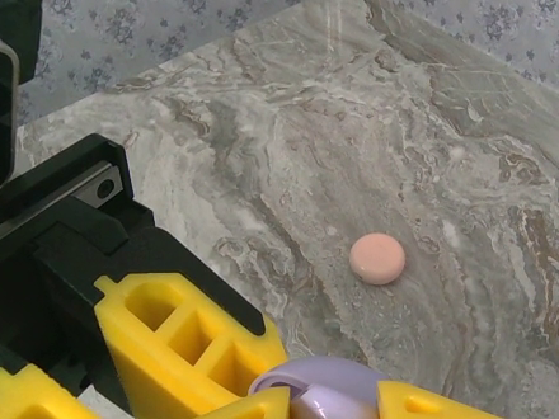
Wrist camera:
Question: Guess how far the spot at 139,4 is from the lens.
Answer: Looks like 68.8 cm.

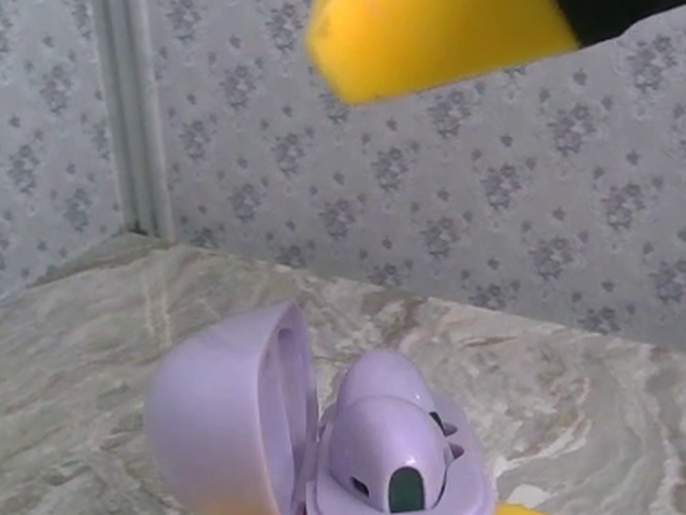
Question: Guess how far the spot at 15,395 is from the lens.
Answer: Looks like 54.7 cm.

